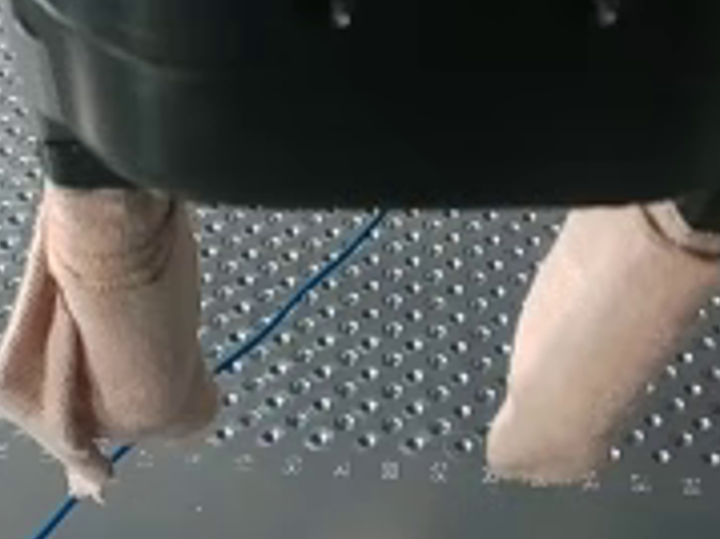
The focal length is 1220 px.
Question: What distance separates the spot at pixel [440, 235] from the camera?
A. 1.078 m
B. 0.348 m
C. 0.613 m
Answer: C

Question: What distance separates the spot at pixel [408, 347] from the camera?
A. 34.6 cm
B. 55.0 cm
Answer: B

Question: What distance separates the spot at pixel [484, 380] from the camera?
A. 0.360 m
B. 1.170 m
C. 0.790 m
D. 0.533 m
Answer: D

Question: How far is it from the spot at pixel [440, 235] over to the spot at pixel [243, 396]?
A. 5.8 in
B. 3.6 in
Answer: A

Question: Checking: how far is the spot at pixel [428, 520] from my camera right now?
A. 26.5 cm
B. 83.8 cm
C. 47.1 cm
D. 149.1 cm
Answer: C

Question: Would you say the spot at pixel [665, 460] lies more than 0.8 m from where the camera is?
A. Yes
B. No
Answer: B

